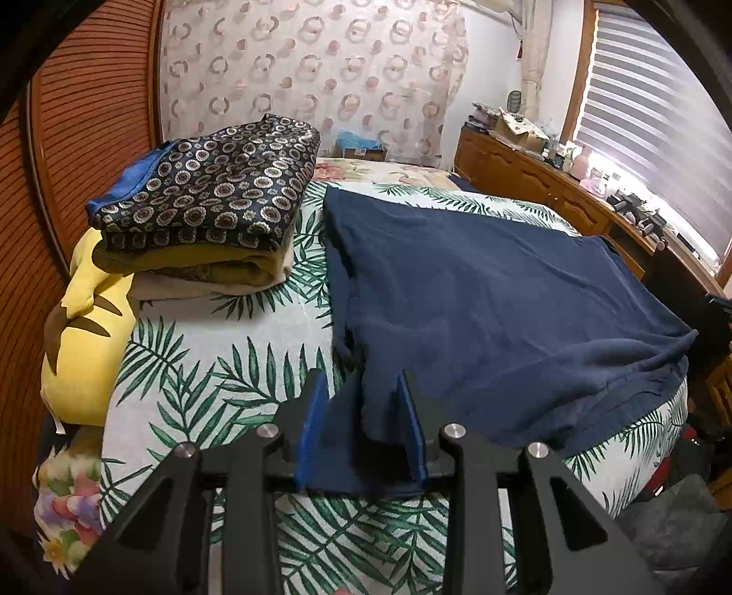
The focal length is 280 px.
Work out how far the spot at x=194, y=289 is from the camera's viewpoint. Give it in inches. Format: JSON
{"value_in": 7.9}
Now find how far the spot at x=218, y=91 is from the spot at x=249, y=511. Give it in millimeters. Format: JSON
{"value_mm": 2229}
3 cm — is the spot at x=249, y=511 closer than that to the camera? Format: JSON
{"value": false}
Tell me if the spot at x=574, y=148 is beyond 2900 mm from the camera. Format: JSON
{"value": false}
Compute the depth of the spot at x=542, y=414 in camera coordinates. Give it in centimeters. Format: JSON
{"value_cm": 14.3}
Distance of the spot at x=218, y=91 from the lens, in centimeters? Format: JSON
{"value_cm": 134.4}
